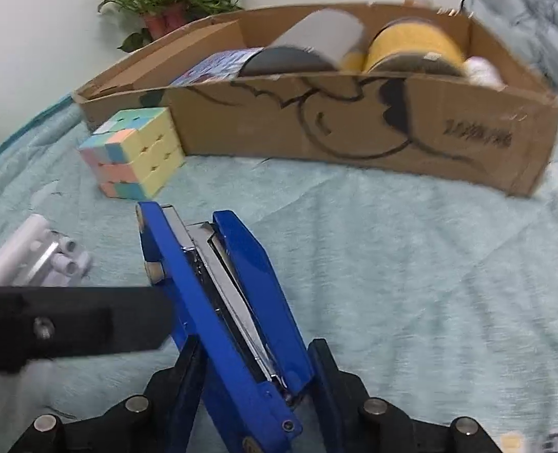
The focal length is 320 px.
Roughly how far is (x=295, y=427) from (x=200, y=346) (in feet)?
0.141

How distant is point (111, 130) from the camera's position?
0.217 m

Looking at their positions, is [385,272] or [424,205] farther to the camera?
[424,205]

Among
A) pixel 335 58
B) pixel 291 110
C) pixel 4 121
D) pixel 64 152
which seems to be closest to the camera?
pixel 335 58

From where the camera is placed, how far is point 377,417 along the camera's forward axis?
0.068 meters

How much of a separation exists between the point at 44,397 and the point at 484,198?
0.967 ft

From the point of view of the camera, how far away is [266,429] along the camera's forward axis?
0.273 feet

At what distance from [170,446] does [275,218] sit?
0.479 feet

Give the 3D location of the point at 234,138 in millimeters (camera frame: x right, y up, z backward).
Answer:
(-33, 69, -237)

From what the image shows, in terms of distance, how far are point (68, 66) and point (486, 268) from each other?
3.411 ft

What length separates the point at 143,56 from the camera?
0.363 metres

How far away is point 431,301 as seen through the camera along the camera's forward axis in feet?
0.442

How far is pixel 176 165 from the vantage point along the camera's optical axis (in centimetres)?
25.2

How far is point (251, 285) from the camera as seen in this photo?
12.2 centimetres

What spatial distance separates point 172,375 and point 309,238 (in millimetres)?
110

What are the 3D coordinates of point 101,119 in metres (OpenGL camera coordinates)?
(-0.169, 0.109, -0.261)

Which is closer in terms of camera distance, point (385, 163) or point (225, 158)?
point (385, 163)

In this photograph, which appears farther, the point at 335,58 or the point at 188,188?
the point at 188,188

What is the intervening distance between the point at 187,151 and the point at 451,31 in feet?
1.423

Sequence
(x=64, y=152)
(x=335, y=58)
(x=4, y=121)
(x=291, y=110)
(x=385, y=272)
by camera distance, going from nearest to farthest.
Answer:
(x=385, y=272) → (x=335, y=58) → (x=291, y=110) → (x=64, y=152) → (x=4, y=121)

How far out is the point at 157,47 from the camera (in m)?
0.385

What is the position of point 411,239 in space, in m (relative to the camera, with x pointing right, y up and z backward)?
(0.073, -0.006, -0.163)

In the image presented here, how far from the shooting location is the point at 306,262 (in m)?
0.164
